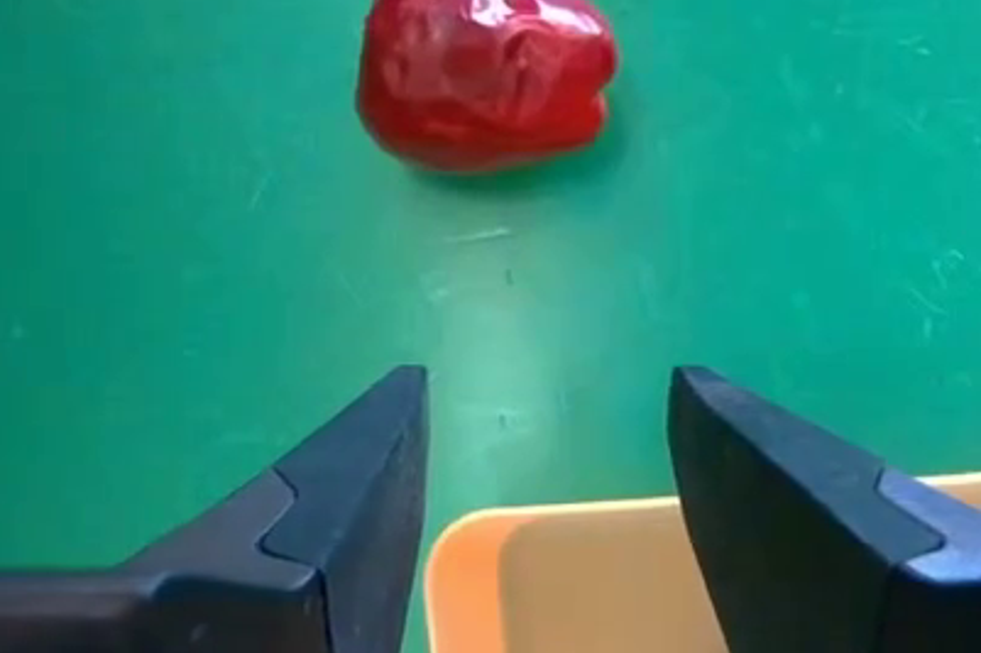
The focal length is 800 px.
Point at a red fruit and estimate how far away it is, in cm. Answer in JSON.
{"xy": [488, 55], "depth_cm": 23.9}
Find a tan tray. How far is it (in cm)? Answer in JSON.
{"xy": [571, 617], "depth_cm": 26.4}
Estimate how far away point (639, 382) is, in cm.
27.8
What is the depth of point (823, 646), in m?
0.069
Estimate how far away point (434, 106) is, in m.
0.245
